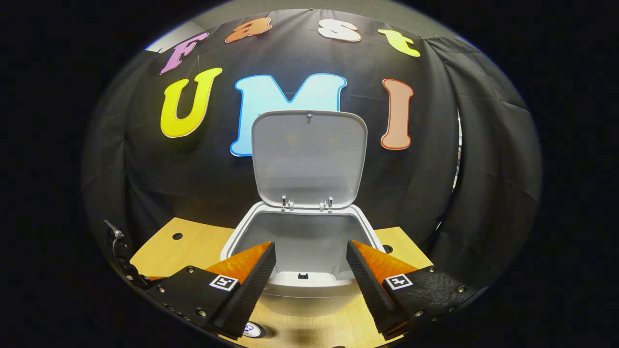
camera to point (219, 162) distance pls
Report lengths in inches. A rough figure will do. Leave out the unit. 17
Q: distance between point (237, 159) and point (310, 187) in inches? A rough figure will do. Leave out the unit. 11
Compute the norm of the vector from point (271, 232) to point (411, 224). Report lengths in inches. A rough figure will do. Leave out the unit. 26
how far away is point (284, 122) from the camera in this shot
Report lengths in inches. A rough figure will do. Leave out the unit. 7
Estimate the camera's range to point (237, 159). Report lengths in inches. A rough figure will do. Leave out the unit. 17
